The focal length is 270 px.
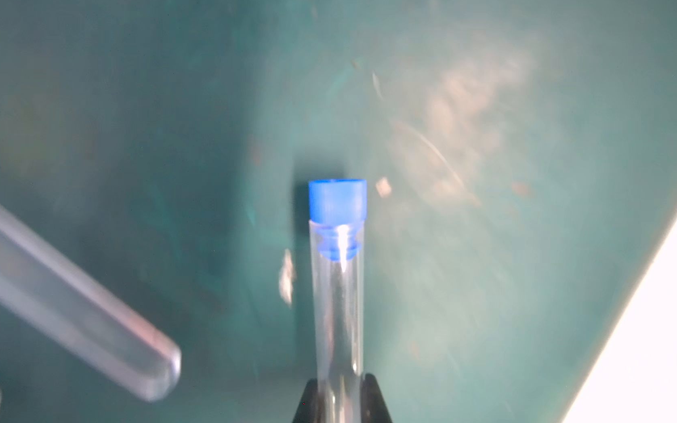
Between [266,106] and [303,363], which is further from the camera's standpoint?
[303,363]

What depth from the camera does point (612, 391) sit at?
0.364 feet

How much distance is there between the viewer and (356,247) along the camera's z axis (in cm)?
8.4

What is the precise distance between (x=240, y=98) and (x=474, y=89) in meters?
0.07

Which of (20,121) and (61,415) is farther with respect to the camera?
(61,415)

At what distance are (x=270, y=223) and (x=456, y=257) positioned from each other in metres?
0.07

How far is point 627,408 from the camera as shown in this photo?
0.371 feet

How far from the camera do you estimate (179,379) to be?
0.10 metres

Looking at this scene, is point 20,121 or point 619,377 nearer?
point 20,121

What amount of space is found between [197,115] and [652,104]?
0.14 meters

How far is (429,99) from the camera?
0.269 feet

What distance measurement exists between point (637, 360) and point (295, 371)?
0.454 ft

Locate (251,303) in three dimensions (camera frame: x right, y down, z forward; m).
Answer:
(-0.030, 0.030, 0.095)

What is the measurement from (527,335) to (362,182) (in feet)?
0.28

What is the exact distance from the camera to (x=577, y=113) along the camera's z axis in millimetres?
85

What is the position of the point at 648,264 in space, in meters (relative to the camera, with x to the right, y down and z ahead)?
(0.114, 0.018, 0.098)

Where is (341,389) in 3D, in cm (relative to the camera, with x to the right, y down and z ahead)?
(0.1, 5.7, 9.2)

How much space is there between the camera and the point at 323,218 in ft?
0.27

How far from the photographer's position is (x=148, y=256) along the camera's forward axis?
89 mm

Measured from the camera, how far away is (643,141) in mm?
88

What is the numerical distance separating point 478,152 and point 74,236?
0.430 feet
